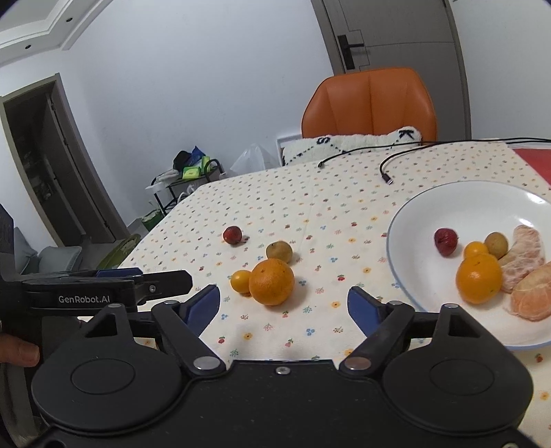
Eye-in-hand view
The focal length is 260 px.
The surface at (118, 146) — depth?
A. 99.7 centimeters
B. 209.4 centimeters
B

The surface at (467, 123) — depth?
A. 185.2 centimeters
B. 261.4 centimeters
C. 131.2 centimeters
C

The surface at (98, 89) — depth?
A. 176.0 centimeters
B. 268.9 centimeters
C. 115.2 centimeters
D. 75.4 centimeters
A

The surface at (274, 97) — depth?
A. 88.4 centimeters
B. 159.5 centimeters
B

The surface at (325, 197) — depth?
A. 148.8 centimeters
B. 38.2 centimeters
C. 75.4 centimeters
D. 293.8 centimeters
B

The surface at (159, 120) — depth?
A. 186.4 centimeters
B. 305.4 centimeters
A

